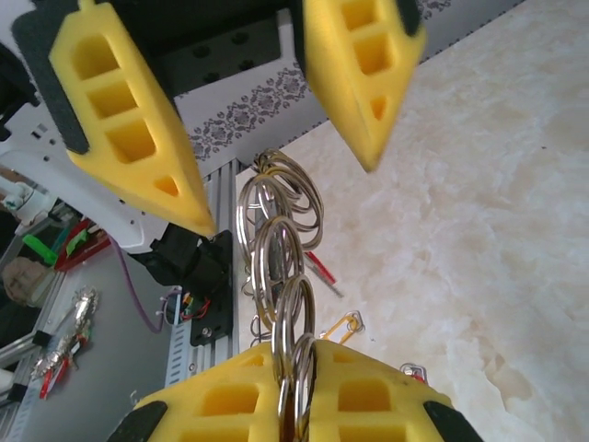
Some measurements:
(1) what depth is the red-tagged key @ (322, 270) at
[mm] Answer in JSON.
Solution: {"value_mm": 465}
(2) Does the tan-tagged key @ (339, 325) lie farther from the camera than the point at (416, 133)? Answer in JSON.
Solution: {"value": false}
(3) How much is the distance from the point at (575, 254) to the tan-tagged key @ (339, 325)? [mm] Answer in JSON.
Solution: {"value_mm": 240}
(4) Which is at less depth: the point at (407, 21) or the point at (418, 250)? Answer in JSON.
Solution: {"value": "point at (407, 21)"}
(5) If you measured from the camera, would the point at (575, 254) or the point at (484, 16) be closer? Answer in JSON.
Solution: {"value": "point at (575, 254)"}
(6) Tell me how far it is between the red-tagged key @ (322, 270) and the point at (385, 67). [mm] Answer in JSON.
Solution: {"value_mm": 373}
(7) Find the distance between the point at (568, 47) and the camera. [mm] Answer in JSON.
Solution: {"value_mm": 476}
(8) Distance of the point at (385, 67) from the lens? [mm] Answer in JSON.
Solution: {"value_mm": 107}
